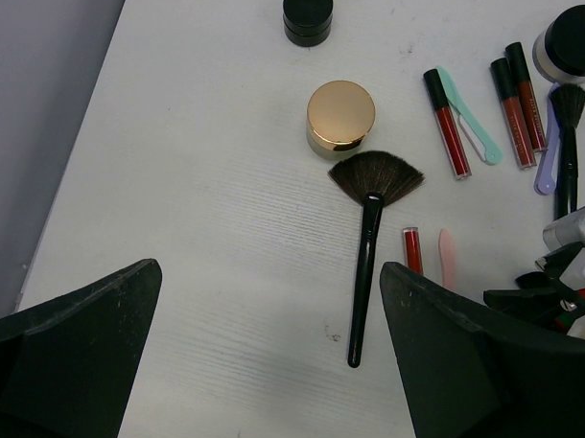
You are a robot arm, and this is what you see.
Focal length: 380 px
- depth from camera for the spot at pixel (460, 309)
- 0.094 m from the camera.
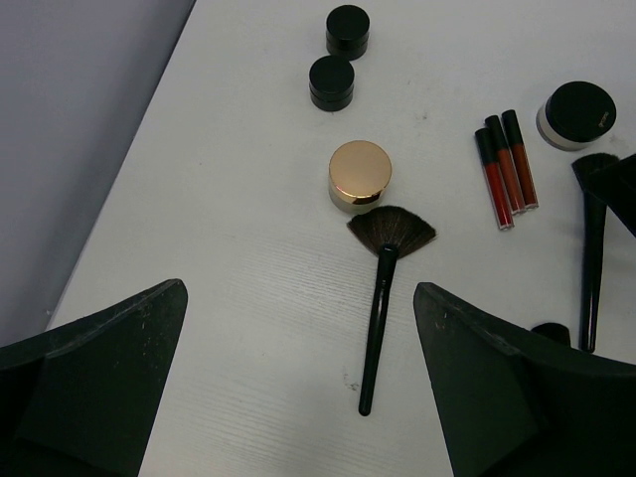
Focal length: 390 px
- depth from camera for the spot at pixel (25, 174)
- 0.333 m from the camera.
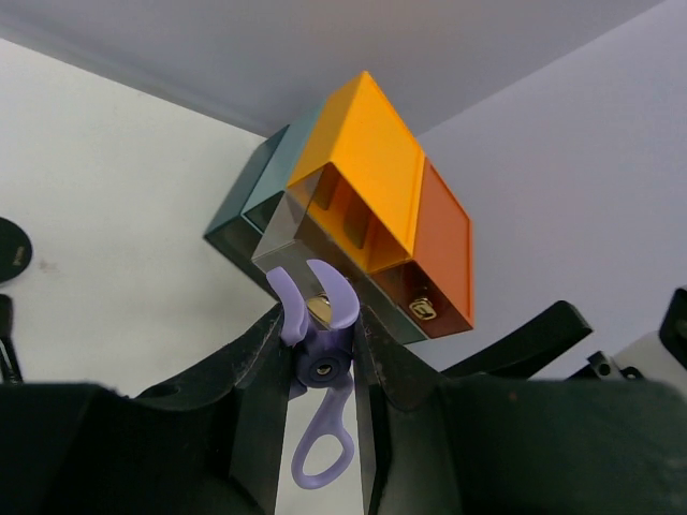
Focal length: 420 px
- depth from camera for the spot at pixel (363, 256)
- 0.553 m from the camera.
